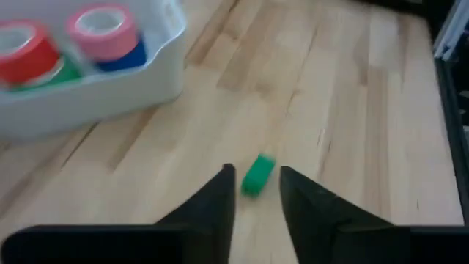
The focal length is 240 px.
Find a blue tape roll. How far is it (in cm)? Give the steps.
Location: (134, 59)
Edge pixels: (104, 71), (144, 49)
Size in the image = sqrt((144 - 104)**2 + (71 - 49)**2) = 46 px
Actual size ~ 4.9 cm
Depth = focal length * actual size / size in the image = 240 * 4.9 / 46 = 25.6 cm
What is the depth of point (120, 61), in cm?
25.1
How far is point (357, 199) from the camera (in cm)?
24.5
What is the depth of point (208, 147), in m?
0.26
